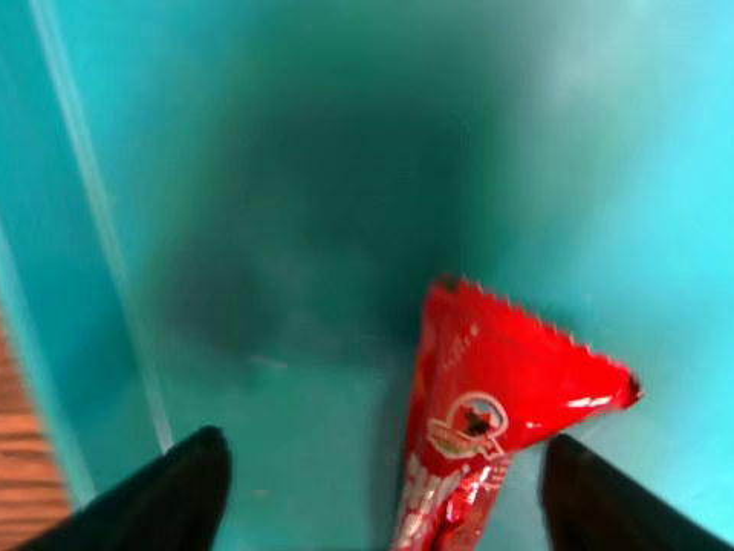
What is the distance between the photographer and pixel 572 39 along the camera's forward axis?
0.079m

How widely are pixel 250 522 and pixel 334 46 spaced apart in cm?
11.2

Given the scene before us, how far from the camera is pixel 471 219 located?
92 mm

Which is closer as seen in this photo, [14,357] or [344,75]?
[344,75]

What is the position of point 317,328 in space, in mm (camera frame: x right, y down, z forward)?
(-10, 11, 104)

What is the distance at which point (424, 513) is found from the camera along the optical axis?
86 mm

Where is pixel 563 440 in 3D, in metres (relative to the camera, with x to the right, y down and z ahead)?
(0.035, 0.029, 0.086)

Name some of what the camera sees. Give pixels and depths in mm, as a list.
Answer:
- wrapper [491,406]: 76 mm

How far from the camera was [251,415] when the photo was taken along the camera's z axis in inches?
4.52

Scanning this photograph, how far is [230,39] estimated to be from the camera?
0.290 ft

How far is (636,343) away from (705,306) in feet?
0.045

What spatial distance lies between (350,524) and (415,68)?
10.3 centimetres

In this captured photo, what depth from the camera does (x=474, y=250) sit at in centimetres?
9.3

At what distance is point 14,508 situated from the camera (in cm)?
14.1

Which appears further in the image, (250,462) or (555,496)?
(250,462)

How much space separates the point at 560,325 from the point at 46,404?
4.23 inches

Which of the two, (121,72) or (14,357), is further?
(14,357)

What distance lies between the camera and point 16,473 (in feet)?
0.445
